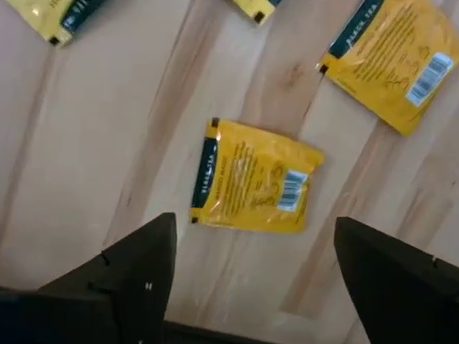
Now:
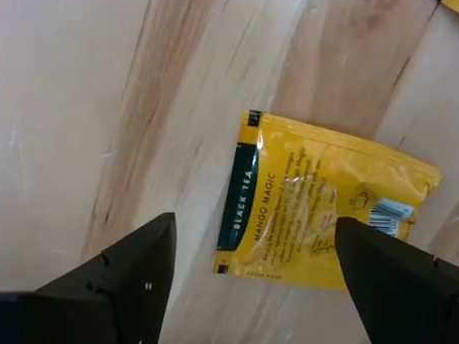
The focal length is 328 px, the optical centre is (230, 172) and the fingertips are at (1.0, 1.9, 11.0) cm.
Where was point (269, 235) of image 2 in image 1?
[224, 196]
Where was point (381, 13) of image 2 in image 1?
[294, 80]
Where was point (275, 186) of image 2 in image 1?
[228, 164]
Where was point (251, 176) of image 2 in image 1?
[213, 157]
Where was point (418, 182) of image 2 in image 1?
[310, 159]
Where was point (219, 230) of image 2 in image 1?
[193, 194]
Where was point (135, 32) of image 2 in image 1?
[153, 92]
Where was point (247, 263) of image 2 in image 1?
[210, 216]
